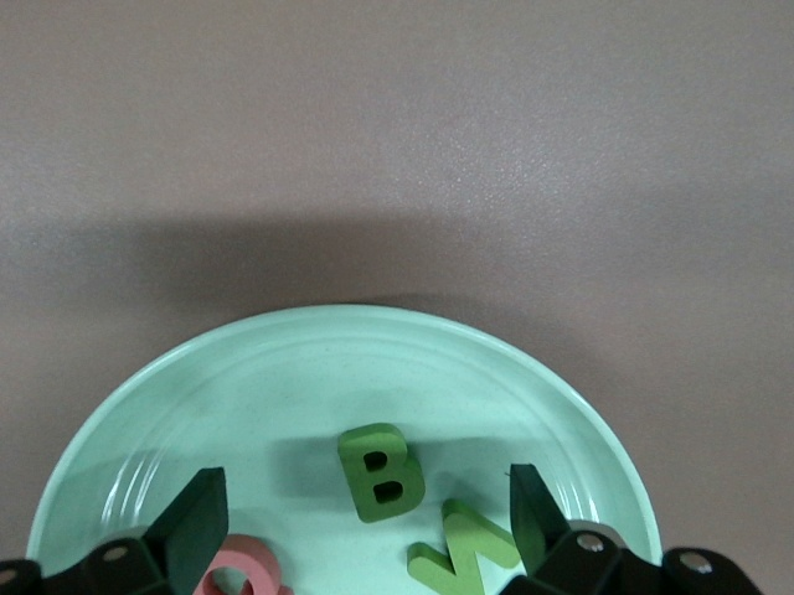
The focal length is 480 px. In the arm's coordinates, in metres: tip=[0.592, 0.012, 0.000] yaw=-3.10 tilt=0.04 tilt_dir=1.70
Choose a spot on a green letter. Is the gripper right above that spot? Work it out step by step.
Green letter: at (385, 477)
Where the gripper would land: (368, 474)
Error right in the image ≈ 0.006 m
Error up in the image ≈ 0.002 m
Image right, in the arm's axes = (cos(yaw), sin(yaw)) = (cos(-3.10), sin(-3.10)) = (-0.999, -0.042)
Image up, in the arm's axes = (-sin(yaw), cos(yaw)) = (0.042, -0.999)
Move = error right × image right + error up × image up = 0.006 × (-0.999, -0.042) + 0.002 × (0.042, -0.999) = (-0.006, -0.002) m
Goal = tip + move = (0.592, 0.012) + (-0.006, -0.002) = (0.586, 0.010) m
Distance to move = √((-0.006)² + (-0.002)²) = 0.006 m
Lined up (within 0.02 m)? 0.006 < 0.02, so yes
